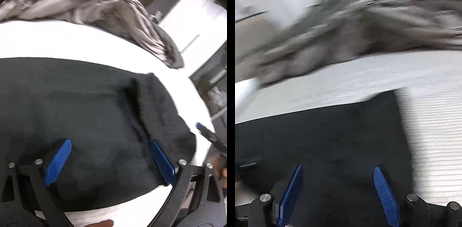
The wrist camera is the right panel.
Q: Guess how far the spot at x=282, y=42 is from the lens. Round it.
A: Close to 59 cm.
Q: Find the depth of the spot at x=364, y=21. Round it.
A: That's 50 cm.
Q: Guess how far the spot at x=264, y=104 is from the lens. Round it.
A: Close to 63 cm.
